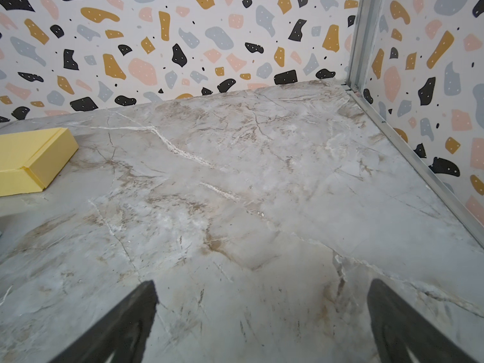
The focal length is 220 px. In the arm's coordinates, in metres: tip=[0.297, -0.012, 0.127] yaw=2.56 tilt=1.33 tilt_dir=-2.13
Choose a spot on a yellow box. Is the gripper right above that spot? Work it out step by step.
Yellow box: at (11, 164)
Going straight down, the gripper lands at: (272, 356)
Error right in the picture ≈ -0.362 m
Error up in the picture ≈ 0.201 m
Picture right, in the arm's axes = (cos(yaw), sin(yaw)) = (cos(2.56), sin(2.56)) = (-0.836, 0.549)
Picture up, in the arm's axes = (-sin(yaw), cos(yaw)) = (-0.549, -0.836)
Move = error right × picture right + error up × picture up = -0.362 × (-0.836, 0.549) + 0.201 × (-0.549, -0.836) = (0.192, -0.367) m
Goal = tip + move = (0.297, -0.012) + (0.192, -0.367) = (0.489, -0.379) m
Distance to move = √(0.192² + (-0.367)²) = 0.414 m
Lined up (within 0.02 m)? 0.414 ≥ 0.02, so no
